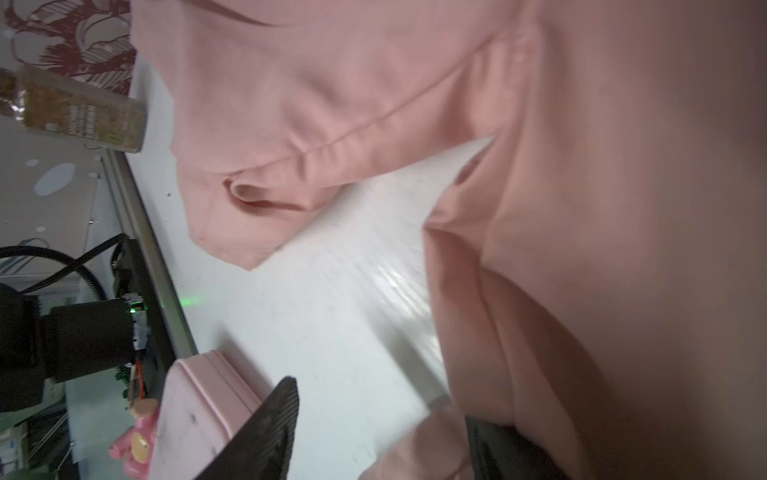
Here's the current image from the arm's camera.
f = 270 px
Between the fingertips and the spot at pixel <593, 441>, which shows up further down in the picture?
the spot at pixel <593, 441>
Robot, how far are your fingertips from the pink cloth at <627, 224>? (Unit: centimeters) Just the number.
8.7
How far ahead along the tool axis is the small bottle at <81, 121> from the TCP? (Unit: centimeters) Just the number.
23.3
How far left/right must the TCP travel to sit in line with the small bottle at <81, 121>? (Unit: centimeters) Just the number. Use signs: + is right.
-30.1
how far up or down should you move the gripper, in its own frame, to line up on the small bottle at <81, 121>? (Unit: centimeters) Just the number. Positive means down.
-6.2
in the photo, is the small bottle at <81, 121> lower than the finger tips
no
